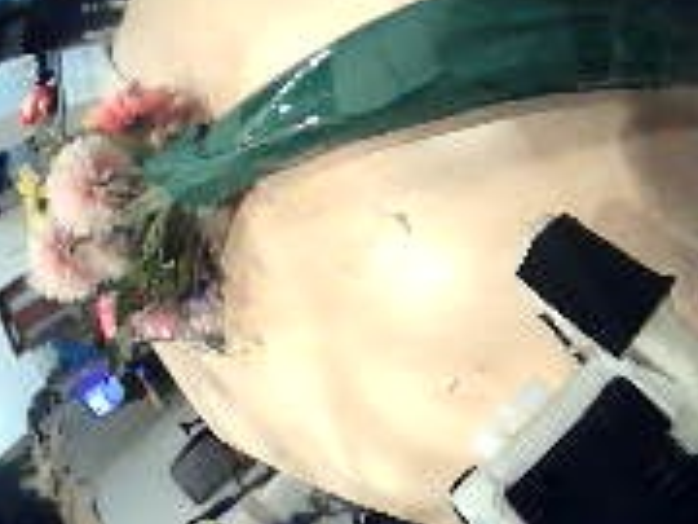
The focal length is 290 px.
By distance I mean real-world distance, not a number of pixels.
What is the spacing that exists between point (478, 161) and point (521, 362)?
0.326ft

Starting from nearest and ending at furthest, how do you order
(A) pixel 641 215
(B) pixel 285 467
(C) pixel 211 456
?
1. (A) pixel 641 215
2. (B) pixel 285 467
3. (C) pixel 211 456

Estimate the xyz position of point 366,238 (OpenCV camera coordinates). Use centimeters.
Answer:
(0.9, -1.3, 15.9)

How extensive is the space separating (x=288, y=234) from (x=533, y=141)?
0.494 feet

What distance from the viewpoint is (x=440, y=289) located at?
142 millimetres

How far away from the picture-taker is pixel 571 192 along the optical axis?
9.1 cm

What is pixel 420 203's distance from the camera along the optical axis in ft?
0.435

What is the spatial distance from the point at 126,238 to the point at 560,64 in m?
0.244

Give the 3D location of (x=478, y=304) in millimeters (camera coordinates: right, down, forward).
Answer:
(62, 20, 131)

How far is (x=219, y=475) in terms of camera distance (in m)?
1.821

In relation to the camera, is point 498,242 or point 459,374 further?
point 459,374

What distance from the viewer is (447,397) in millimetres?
165

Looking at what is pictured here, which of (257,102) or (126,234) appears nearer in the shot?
(257,102)

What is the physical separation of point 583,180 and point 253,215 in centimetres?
19.8

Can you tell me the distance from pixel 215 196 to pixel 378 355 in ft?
0.456

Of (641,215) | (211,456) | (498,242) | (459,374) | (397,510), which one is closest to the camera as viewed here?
(641,215)

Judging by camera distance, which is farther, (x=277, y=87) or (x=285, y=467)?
(x=285, y=467)

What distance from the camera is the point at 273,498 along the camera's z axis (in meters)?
0.519

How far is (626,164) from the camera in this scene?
0.244ft

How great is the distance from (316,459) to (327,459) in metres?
0.037

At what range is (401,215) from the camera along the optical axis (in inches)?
5.54

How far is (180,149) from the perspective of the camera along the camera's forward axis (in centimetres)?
13.8

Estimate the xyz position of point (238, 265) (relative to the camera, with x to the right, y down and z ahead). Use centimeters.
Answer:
(-9.7, 0.2, 25.3)
